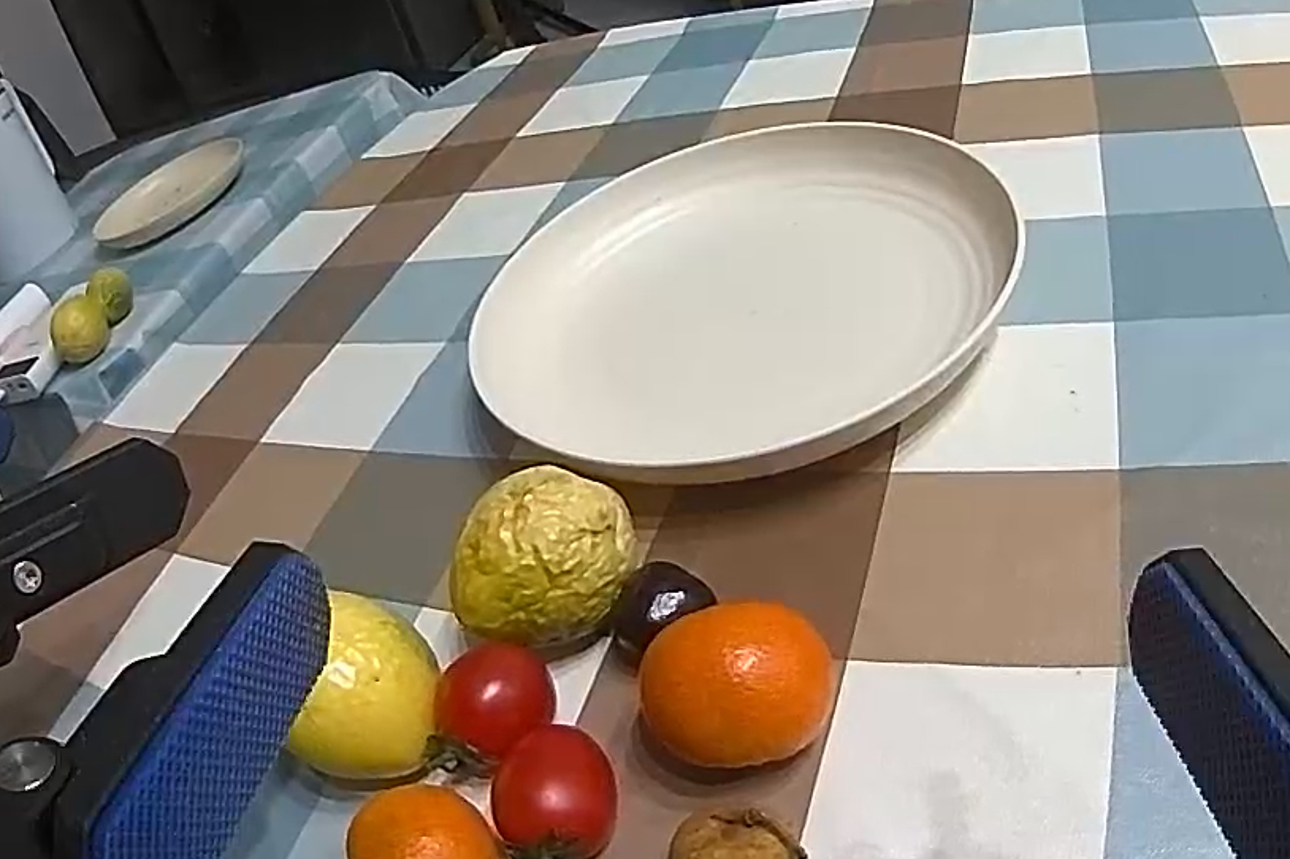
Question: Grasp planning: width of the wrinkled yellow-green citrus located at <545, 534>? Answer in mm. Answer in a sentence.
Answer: A grasp on the wrinkled yellow-green citrus located at <545, 534> requires a jaw opening of about 46 millimetres.

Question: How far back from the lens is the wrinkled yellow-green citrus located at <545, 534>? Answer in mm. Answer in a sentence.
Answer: Relative to the camera, the wrinkled yellow-green citrus located at <545, 534> sits at a depth of 236 millimetres.

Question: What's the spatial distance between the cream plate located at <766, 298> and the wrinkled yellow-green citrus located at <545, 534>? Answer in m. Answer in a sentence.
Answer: The distance from the cream plate located at <766, 298> to the wrinkled yellow-green citrus located at <545, 534> is 0.151 metres.

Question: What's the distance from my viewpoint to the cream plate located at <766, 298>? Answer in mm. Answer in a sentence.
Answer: The cream plate located at <766, 298> has a depth from the camera of 362 millimetres.

